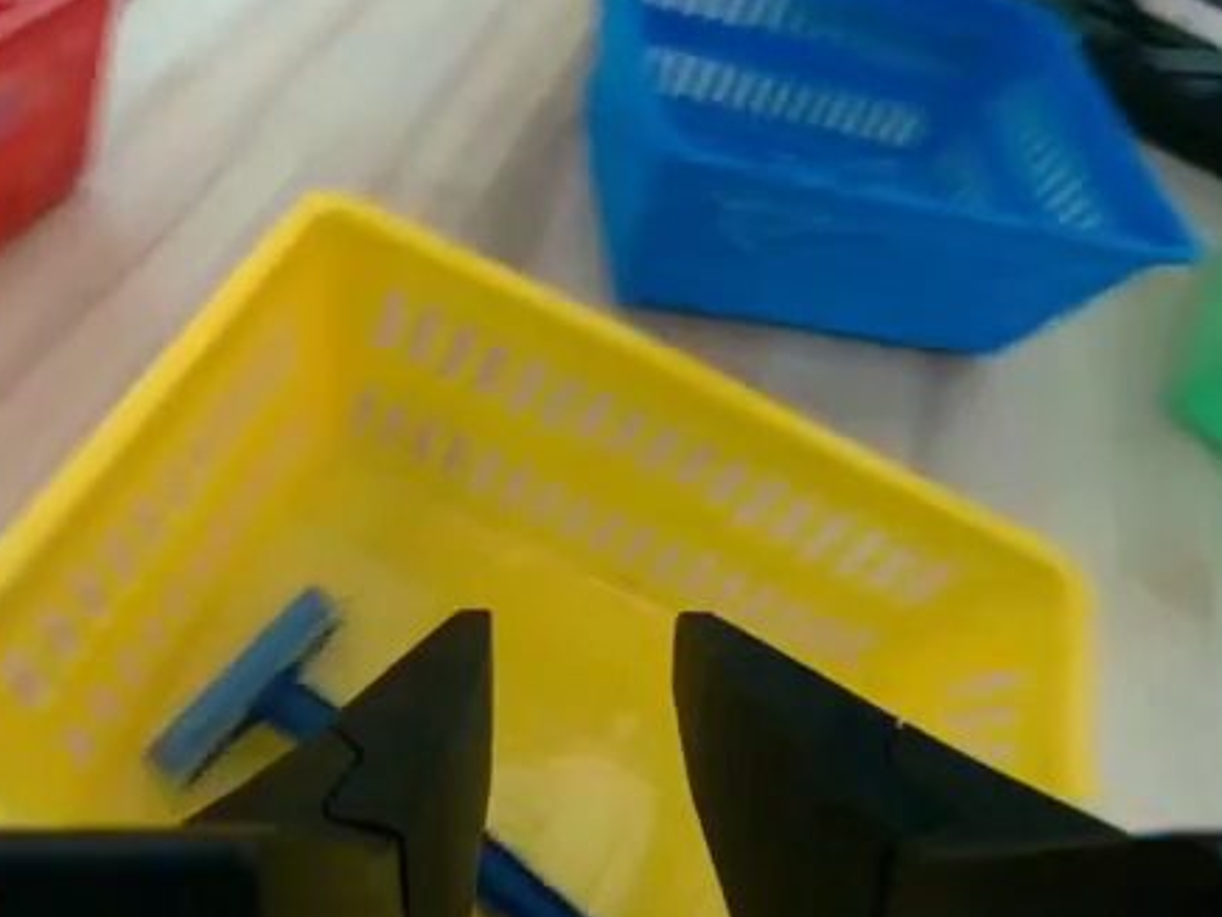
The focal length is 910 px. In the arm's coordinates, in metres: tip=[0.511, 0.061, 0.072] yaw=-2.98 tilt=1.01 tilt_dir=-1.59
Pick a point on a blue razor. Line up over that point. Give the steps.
Blue razor: pixel (253, 685)
Where the gripper would land: (458, 828)
Offset right in the image ≈ -0.039 m
Offset up in the image ≈ 0.015 m
Image right, in the arm's axes = (cos(yaw), sin(yaw)) = (cos(-2.98), sin(-2.98)) = (-0.987, -0.161)
Image up, in the arm's axes = (-sin(yaw), cos(yaw)) = (0.161, -0.987)
Move = offset right × image right + offset up × image up = -0.039 × (-0.987, -0.161) + 0.015 × (0.161, -0.987) = (0.041, -0.009) m
Target = tip + move = (0.511, 0.061) + (0.041, -0.009) = (0.552, 0.052) m
Length of the move = √(0.041² + (-0.009)²) = 0.042 m
Lined up before moving (within 0.02 m)? 0.042 ≥ 0.02, so no
